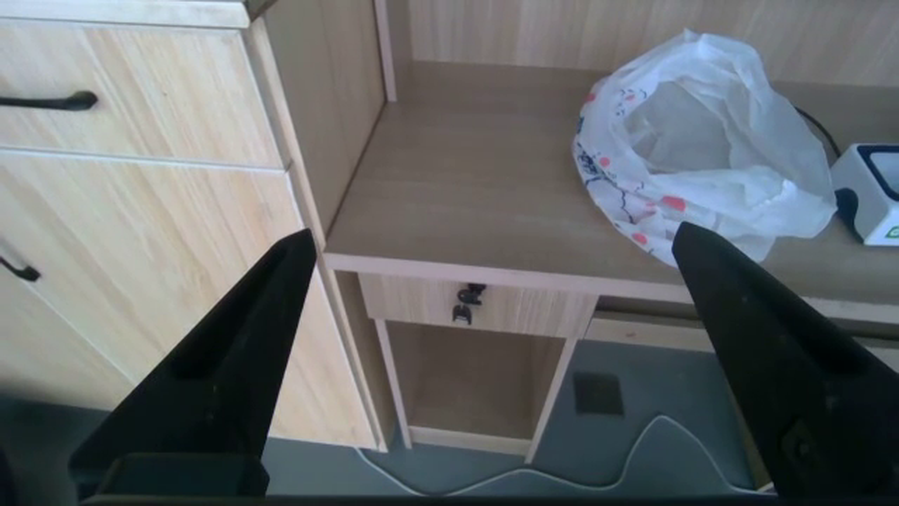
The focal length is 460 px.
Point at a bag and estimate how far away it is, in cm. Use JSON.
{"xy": [703, 141], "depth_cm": 61.4}
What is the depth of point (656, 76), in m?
0.57
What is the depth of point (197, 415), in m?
0.07
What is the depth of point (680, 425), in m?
1.04
